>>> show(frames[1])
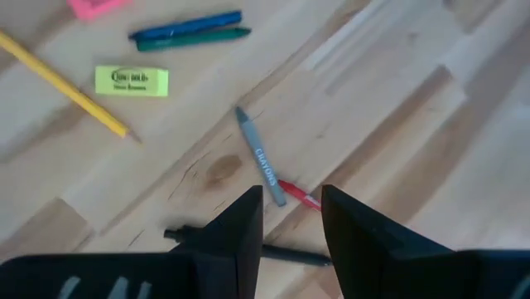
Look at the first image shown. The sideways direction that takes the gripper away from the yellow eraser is right.
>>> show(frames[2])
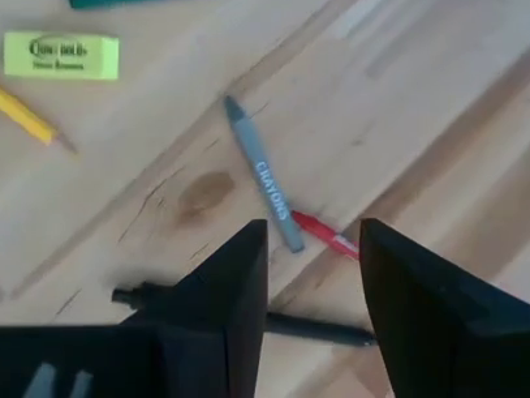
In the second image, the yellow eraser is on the left.
